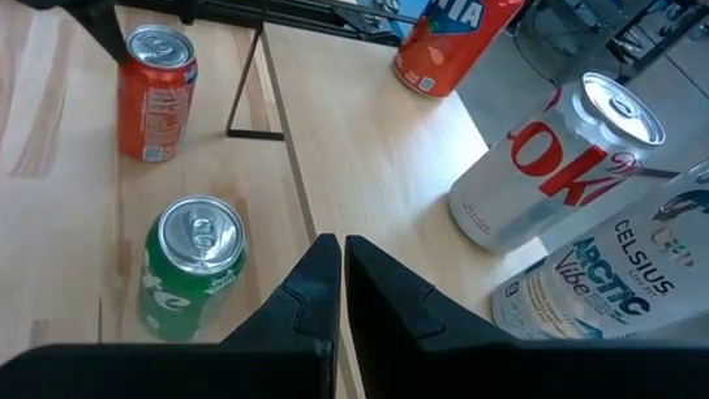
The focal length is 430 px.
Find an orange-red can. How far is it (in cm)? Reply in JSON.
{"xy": [476, 3], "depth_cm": 32.2}
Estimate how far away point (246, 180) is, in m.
0.451
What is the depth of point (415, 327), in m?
0.062
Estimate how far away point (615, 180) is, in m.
0.235
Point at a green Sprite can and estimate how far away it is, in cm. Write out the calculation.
Position in the image: (196, 244)
Opposite edges: (146, 247), (230, 289)
Size in the image = √((230 − 146)² + (289 − 247)²) = 94 px
True size ≈ 5.7 cm
Depth = focal length × true size / size in the image = 430 × 5.7 / 94 = 26.1 cm
